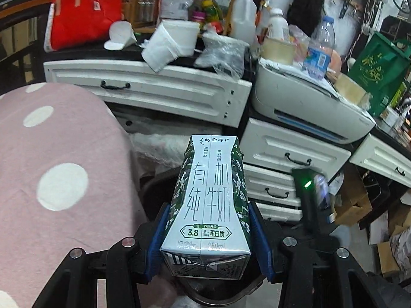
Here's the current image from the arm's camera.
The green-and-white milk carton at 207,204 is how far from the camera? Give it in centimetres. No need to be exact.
It's 11 centimetres away.
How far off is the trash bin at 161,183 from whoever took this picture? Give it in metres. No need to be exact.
It's roughly 0.41 metres from the lens.
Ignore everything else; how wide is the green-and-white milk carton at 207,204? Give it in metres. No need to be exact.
The green-and-white milk carton at 207,204: about 0.05 metres.
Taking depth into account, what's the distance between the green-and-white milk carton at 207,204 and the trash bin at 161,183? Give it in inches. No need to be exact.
13 inches
